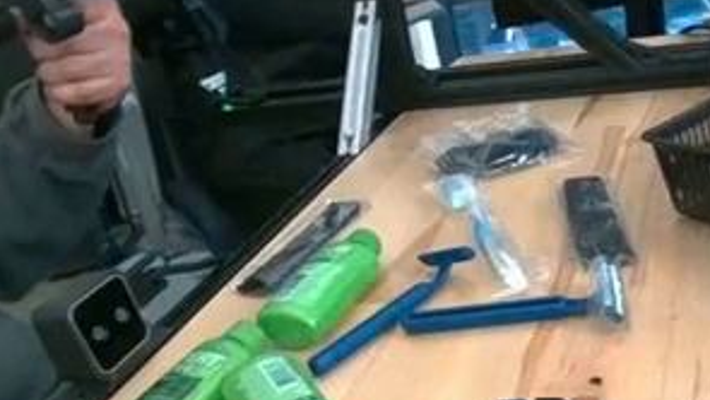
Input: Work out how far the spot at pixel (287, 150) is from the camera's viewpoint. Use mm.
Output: 1411 millimetres.
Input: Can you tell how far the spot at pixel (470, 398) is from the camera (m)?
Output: 0.343 metres.
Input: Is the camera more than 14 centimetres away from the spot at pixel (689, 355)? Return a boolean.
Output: True
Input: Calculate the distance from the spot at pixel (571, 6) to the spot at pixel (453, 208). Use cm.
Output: 28.8 centimetres.
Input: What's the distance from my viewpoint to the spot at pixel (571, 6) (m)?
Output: 0.713 metres.
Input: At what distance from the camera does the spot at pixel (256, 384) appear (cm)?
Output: 35.3 centimetres.
